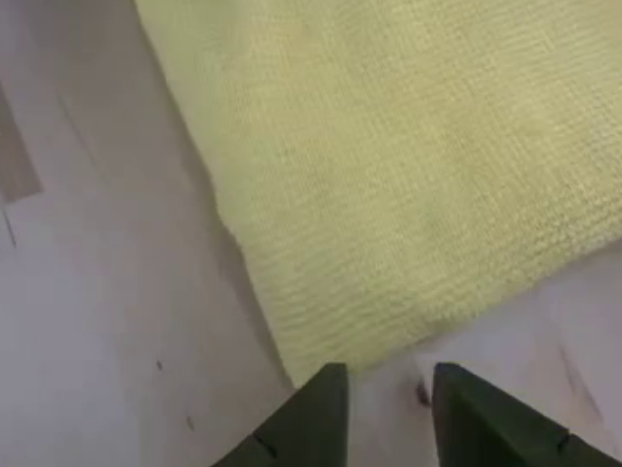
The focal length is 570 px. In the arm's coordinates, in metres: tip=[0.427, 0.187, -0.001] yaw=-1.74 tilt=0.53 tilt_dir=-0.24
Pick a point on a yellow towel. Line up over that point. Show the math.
Yellow towel: pixel (456, 119)
Where the gripper would land: (383, 382)
Error right in the image ≈ 0.015 m
Error up in the image ≈ 0.054 m
Image right, in the arm's axes = (cos(yaw), sin(yaw)) = (cos(-1.74), sin(-1.74)) = (-0.168, -0.986)
Image up, in the arm's axes = (-sin(yaw), cos(yaw)) = (0.986, -0.168)
Move = error right * image right + error up * image up = 0.015 * (-0.168, -0.986) + 0.054 * (0.986, -0.168) = (0.051, -0.024) m
Goal = tip + move = (0.427, 0.187) + (0.051, -0.024) = (0.478, 0.163) m
Length of the move = sqrt(0.051^2 + (-0.024)^2) = 0.056 m
Already lined up (within 0.02 m)? 0.056 >= 0.02, so no
